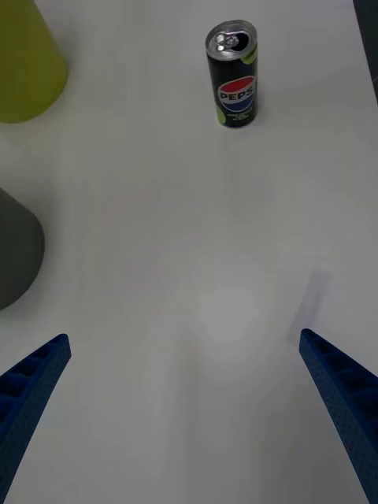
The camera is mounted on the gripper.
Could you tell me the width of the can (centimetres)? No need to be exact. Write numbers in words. Five centimetres.
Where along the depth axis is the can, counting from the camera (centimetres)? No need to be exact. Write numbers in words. Thirty-one centimetres.
